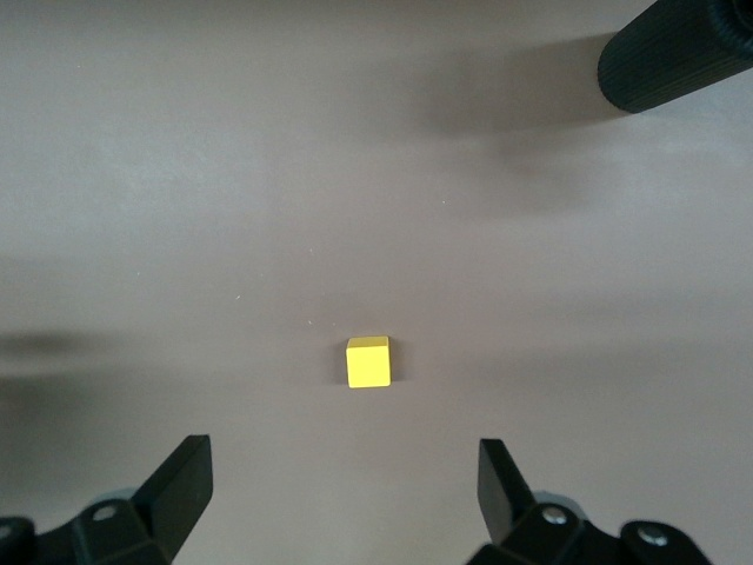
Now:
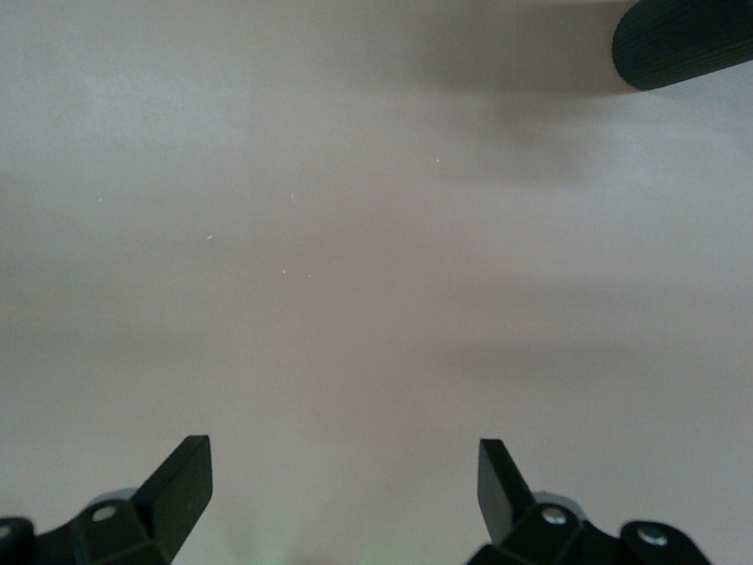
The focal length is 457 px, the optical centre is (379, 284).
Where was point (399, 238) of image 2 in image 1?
[416, 279]
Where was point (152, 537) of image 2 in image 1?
on the gripper
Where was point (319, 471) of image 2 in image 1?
[362, 515]
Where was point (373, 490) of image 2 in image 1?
[418, 530]
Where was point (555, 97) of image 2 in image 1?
[550, 129]
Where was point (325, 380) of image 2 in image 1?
[359, 423]
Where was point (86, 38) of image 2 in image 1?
[119, 133]
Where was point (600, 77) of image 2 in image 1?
[591, 106]
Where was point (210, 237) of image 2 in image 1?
[238, 296]
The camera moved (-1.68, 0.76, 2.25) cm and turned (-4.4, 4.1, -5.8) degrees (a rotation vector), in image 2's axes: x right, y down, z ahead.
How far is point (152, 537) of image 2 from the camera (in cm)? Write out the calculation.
Match in image 1: it moves with the camera, so can't triangulate
Depth ≈ 11.3 cm
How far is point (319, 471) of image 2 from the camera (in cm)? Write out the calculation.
Match in image 1: (362, 515)
Lens distortion: small
Corrected for the turn = (362, 515) rotated by (4.4, -4.1, 5.8) degrees = (309, 470)
Disparity in x = 309 - 319 = -10 px
Pixels from centre = 309 - 379 = -70 px
Depth = (focal length × move right - pixels from centre × move ahead) / disparity = (457 × (-1.68) - (-70) × 2.25) / (-10) = (-767.76 - (-157.5)) / (-10) = -610.26 / (-10) = 61.0 cm
